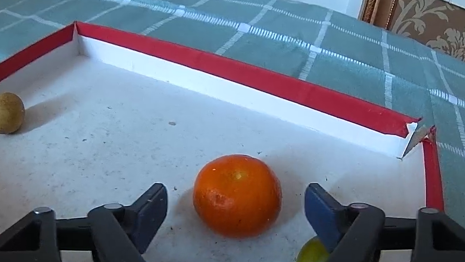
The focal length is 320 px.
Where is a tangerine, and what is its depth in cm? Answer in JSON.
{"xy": [238, 196], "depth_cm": 15.0}
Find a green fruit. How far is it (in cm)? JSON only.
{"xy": [312, 254], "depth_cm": 12.2}
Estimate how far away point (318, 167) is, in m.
0.211
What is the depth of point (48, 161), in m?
0.183
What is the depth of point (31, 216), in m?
0.079
